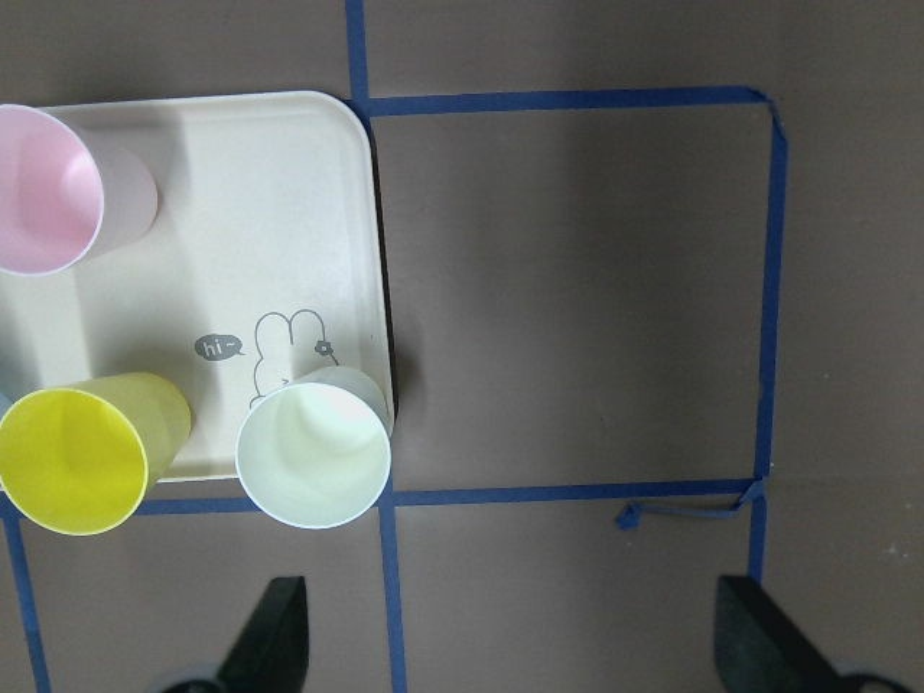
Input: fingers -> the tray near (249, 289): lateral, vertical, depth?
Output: 0.143 meters left, 0.066 meters up and 0.245 meters forward
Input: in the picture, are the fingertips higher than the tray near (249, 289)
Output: no
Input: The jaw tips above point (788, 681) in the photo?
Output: yes
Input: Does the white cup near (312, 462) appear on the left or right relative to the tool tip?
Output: left
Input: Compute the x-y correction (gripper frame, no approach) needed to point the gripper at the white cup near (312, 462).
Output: 0.105 meters left and 0.037 meters down
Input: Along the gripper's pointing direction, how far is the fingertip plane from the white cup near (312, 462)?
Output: 0.235 meters
